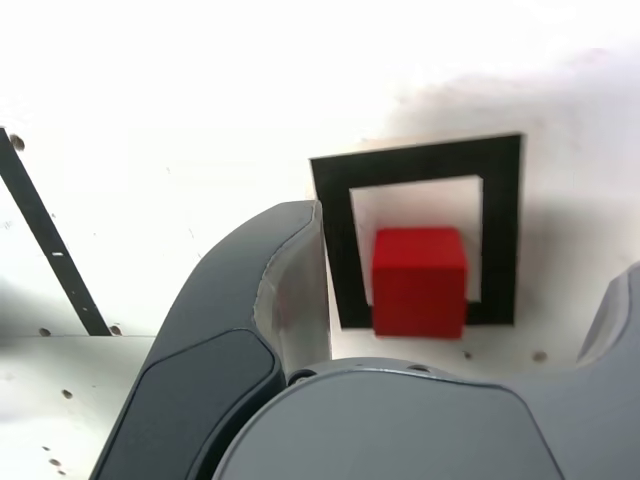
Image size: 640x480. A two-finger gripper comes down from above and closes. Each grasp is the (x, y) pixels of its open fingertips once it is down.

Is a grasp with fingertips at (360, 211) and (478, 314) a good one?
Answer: Yes

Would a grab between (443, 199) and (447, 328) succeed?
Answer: Yes

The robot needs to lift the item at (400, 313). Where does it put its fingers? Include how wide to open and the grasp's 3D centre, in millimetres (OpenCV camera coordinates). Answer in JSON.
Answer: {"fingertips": [[353, 268], [480, 270]], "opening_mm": 63, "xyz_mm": [50, 15, 198]}

